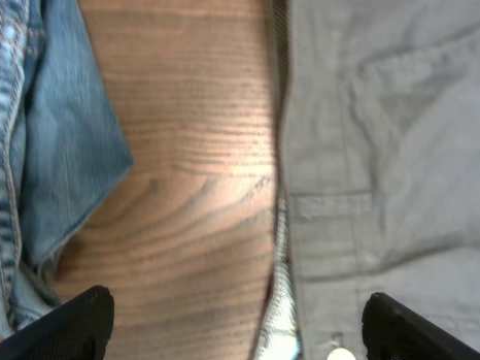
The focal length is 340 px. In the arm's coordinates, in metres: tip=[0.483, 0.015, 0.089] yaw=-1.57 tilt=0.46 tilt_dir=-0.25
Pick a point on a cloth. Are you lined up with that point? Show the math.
Cloth: at (21, 160)
Going straight down, the gripper lands at: (218, 243)
Offset right in the picture ≈ -0.088 m
Offset up in the picture ≈ 0.043 m
Picture right, in the arm's axes = (cos(yaw), sin(yaw)) = (cos(-1.57), sin(-1.57)) = (0.001, -1.000)
Picture up, in the arm's axes = (-sin(yaw), cos(yaw)) = (1.000, 0.001)
Move = offset right × picture right + offset up × picture up = -0.088 × (0.001, -1.000) + 0.043 × (1.000, 0.001) = (0.043, 0.088) m
Target = tip + move = (0.483, 0.015) + (0.043, 0.088) = (0.526, 0.103) m
Distance to move = √(0.043² + 0.088²) = 0.098 m
Lined up (within 0.02 m)? 0.098 ≥ 0.02, so no
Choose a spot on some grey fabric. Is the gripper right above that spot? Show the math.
Grey fabric: at (426, 123)
Going straight down, the gripper lands at: (218, 243)
Offset right in the picture ≈ 0.127 m
Offset up in the picture ≈ 0.072 m
Picture right, in the arm's axes = (cos(yaw), sin(yaw)) = (cos(-1.57), sin(-1.57)) = (0.001, -1.000)
Picture up, in the arm's axes = (-sin(yaw), cos(yaw)) = (1.000, 0.001)
Move = offset right × picture right + offset up × picture up = 0.127 × (0.001, -1.000) + 0.072 × (1.000, 0.001) = (0.072, -0.127) m
Target = tip + move = (0.483, 0.015) + (0.072, -0.127) = (0.555, -0.112) m
Distance to move = √(0.072² + (-0.127)²) = 0.146 m
Lined up (within 0.02 m)? 0.146 ≥ 0.02, so no
